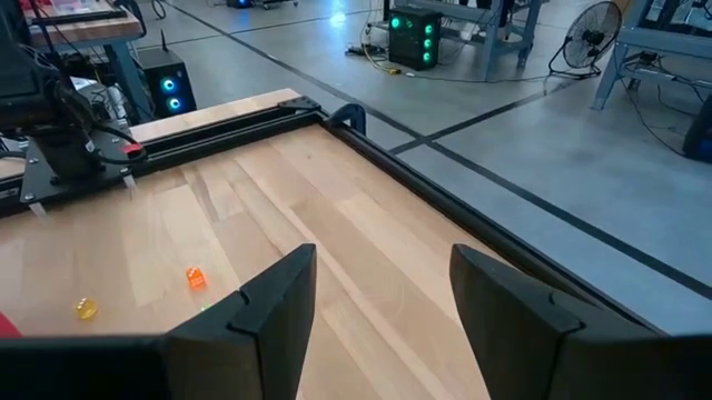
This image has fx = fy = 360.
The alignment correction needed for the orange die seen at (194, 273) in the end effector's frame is 17.3 cm left and 14.5 cm down.
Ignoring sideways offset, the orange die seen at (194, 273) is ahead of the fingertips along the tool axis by 21.7 cm.
